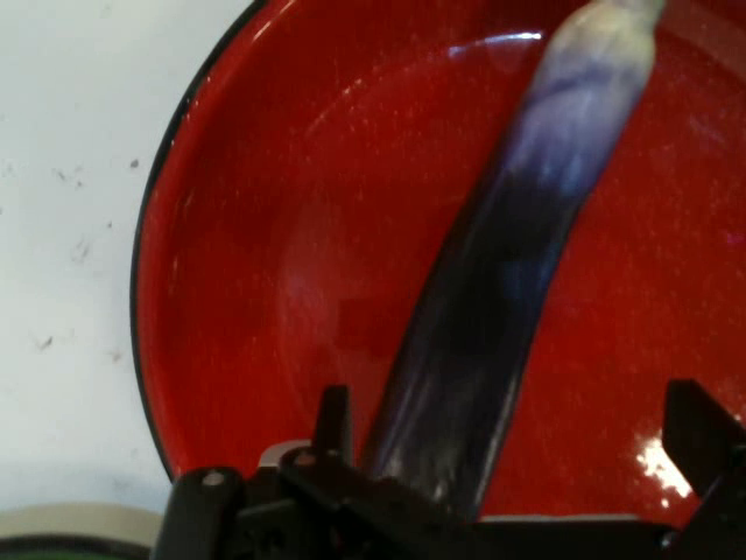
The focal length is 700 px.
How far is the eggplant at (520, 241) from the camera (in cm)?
20.9
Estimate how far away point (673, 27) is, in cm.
21.6
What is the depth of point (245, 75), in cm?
21.0
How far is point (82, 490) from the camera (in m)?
0.26
